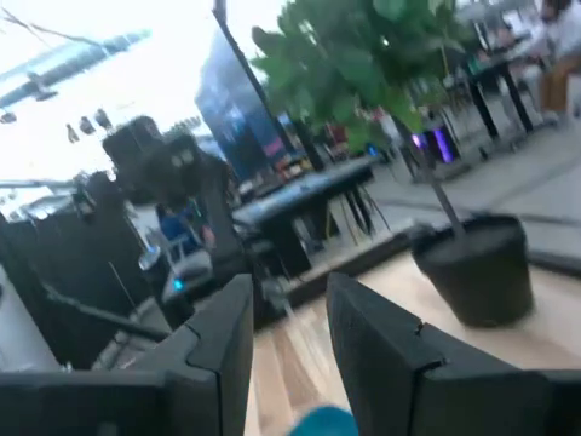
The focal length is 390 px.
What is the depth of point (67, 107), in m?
3.985
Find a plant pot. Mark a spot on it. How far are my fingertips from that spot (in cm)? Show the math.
Where the fingertips would meet: pixel (291, 286), depth ≈ 10.9 cm
Plant pot: pixel (476, 267), depth ≈ 40.6 cm
Forward = object depth − fingertip depth = 40.6 − 10.9 = 29.7 cm
Right of the fingertips ≈ 22.1 cm
Down from the fingertips ≈ 3.1 cm
Straight-line distance = √(forward² + right² + down²) = √(29.7² + 22.1² + 3.1²) = 37.1 cm
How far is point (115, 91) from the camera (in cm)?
406.1
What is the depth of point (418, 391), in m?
0.058
